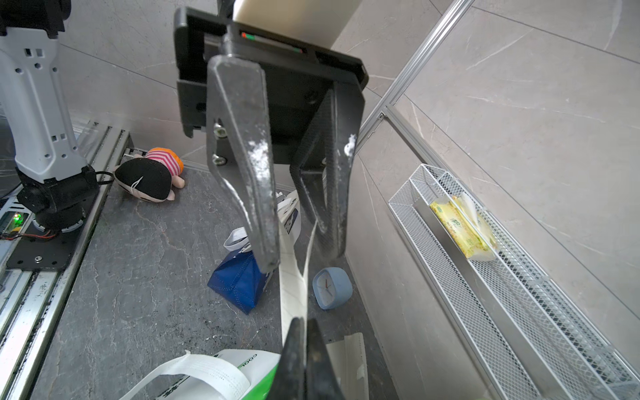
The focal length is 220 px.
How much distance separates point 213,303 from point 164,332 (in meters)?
0.098

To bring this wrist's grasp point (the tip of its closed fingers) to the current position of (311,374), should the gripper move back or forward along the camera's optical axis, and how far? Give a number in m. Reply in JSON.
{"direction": "back", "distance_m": 0.033}

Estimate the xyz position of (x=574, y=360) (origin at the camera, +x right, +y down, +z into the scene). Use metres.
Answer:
(0.416, 0.232, 0.349)

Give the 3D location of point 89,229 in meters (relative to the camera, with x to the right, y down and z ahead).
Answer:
(-0.446, 0.056, 0.455)

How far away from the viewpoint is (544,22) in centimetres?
48.4

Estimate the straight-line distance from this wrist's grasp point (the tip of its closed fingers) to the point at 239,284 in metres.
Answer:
0.423

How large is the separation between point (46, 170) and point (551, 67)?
927mm

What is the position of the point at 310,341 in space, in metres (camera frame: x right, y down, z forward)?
(0.001, 0.044, 0.075)

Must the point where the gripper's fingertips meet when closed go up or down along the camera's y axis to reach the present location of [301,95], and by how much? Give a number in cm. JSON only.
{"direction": "up", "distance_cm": 10.4}

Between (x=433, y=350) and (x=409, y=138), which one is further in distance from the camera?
(x=409, y=138)

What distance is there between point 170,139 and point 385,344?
0.888m

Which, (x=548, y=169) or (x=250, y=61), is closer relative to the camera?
(x=250, y=61)

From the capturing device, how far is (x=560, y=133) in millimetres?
435

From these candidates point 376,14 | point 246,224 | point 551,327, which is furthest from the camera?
point 376,14

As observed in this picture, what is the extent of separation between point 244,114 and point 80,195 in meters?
0.490

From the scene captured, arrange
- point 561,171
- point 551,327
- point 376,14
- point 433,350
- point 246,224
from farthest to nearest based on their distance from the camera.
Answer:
1. point 376,14
2. point 433,350
3. point 561,171
4. point 551,327
5. point 246,224

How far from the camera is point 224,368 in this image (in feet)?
0.768

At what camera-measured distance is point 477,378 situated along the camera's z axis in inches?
18.90

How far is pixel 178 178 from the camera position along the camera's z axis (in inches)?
24.23

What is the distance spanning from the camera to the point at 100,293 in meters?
0.402

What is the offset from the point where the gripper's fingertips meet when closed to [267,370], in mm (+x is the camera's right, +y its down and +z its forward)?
(-46, 125, 153)

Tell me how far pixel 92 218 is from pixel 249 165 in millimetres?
578

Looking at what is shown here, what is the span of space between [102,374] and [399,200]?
68.0 cm

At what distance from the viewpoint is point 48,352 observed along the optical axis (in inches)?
13.02

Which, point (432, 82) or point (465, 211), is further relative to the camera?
point (432, 82)

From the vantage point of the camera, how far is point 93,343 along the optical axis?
14.18 inches

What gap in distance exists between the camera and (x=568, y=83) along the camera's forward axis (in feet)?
1.433
